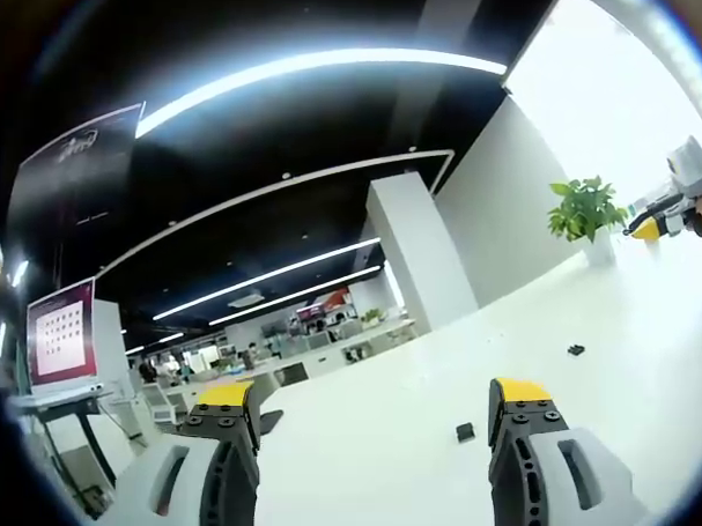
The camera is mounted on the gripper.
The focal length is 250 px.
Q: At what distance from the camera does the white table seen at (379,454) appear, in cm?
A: The distance between the lens and the white table seen at (379,454) is 23 cm.
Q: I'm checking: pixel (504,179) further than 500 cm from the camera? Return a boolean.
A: false
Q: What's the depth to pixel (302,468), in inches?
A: Pixel (302,468) appears at a camera distance of 9 in.
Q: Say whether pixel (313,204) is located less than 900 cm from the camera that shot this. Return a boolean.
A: true
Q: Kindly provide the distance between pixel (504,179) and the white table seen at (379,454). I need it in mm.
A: Between pixel (504,179) and the white table seen at (379,454), the distance is 3311 mm.
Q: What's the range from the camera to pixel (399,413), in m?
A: Along the camera's viewing axis, pixel (399,413) is 0.35 m out.
